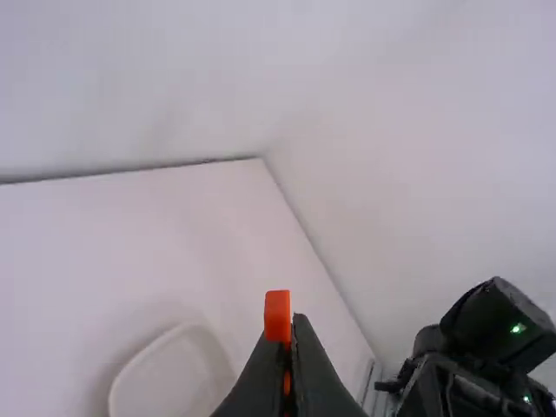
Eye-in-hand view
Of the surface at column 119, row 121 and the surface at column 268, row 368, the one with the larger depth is the surface at column 119, row 121.
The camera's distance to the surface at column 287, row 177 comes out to 1.019 meters.
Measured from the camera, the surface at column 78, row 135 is 0.430 meters away.
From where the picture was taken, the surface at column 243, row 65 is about 0.510 meters away.
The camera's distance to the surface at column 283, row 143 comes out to 1.002 meters.
